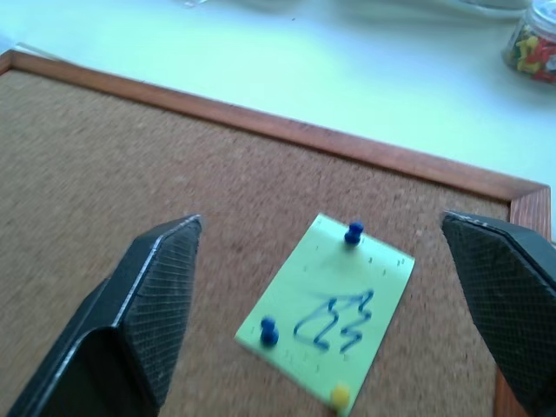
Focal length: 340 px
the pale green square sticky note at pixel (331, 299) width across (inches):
2.1
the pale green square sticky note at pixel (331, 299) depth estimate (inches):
6.0
